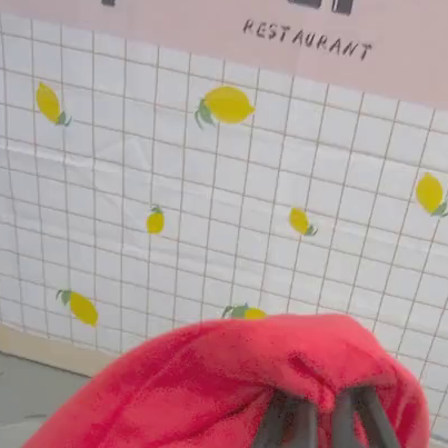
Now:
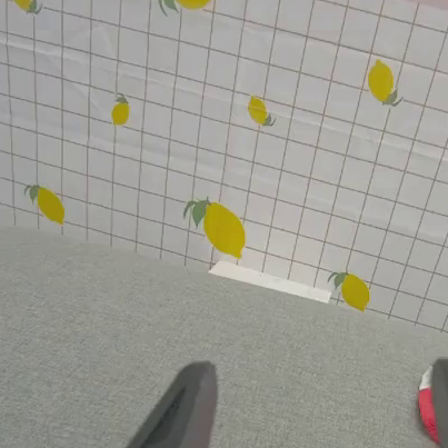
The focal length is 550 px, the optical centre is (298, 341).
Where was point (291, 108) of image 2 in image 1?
[334, 219]
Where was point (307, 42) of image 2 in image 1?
[351, 155]
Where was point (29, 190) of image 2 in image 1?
[61, 294]
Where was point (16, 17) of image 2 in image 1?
[44, 129]
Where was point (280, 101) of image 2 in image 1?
[323, 212]
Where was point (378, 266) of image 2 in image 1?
[425, 369]
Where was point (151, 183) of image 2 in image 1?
[188, 289]
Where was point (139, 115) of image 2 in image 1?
[175, 224]
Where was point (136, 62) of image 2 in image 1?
[171, 174]
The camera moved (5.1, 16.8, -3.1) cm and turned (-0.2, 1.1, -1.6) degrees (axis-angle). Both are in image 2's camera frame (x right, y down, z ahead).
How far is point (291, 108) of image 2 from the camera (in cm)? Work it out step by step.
In image 1: (334, 219)
Lens distortion: small
Without the rotation = (334, 219) rotated by (0.2, -1.1, 1.6) degrees = (327, 218)
Parallax in y = 218 − 108 = 110 px
Pixels from centre = 218 − 341 = -123 px
Depth = (focal length × move down − pixels from centre × move ahead) / parallax = (550 × 16.8 − (-123) × (-3.1)) / 110 = (9240 − 381.3) / 110 = 8858.7 / 110 = 80.5 cm
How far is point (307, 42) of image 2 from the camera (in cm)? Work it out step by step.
In image 1: (351, 155)
Lens distortion: small
Without the rotation = (351, 155) rotated by (0.2, -1.1, 1.6) degrees = (346, 155)
Parallax in y = 155 − 42 = 113 px
Pixels from centre = 155 − 341 = -186 px
Depth = (focal length × move down − pixels from centre × move ahead) / parallax = (550 × 16.8 − (-186) × (-3.1)) / 113 = (9240 − 576.6) / 113 = 8663.4 / 113 = 76.7 cm
